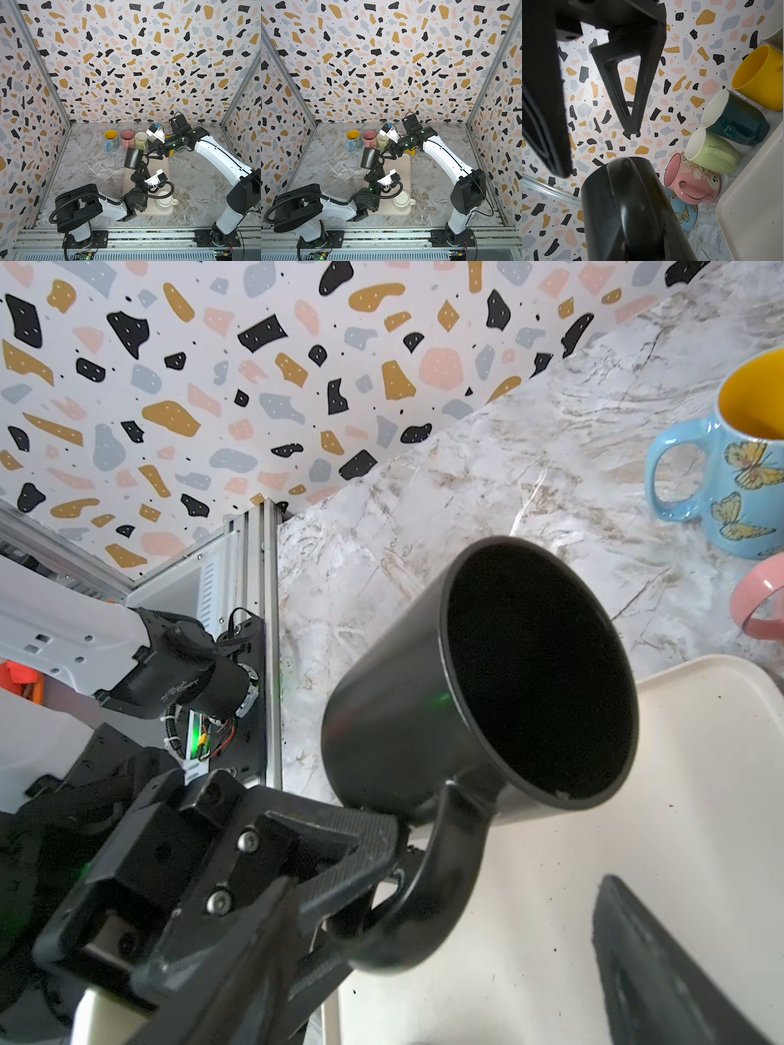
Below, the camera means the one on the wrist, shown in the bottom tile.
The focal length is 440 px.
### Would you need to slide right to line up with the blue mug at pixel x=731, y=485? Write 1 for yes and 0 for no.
1

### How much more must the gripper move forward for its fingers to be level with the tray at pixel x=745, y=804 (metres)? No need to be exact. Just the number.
0.15

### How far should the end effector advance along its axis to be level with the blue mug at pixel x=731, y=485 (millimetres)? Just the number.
261

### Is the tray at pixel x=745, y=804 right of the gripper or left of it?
right

